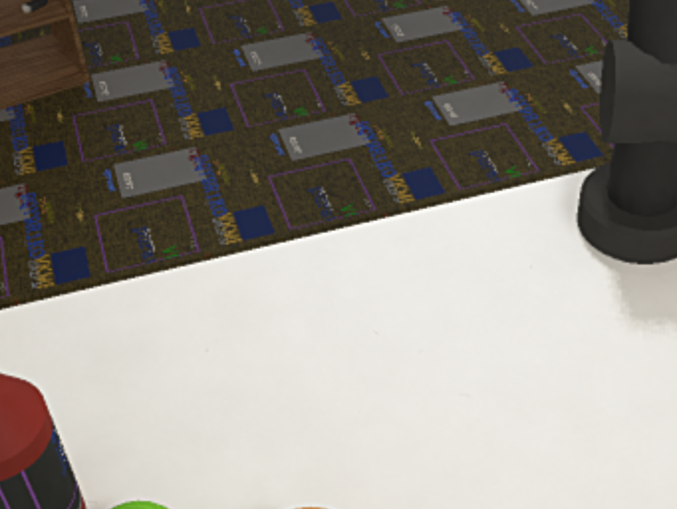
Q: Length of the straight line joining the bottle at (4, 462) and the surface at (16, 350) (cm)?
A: About 21.0 cm.
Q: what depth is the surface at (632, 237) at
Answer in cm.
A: Close to 78.9 cm.
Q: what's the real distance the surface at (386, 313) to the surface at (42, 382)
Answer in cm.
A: Best guess: 25.0 cm.
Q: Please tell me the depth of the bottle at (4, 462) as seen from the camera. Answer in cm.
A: Roughly 58.0 cm.
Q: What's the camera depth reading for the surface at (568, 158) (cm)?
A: Its depth is about 199.1 cm.
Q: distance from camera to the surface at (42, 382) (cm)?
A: Approximately 75.5 cm.
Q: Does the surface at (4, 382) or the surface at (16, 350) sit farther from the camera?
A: The surface at (16, 350) is the more distant one.
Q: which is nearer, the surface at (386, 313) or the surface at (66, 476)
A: The surface at (66, 476) sits closer.
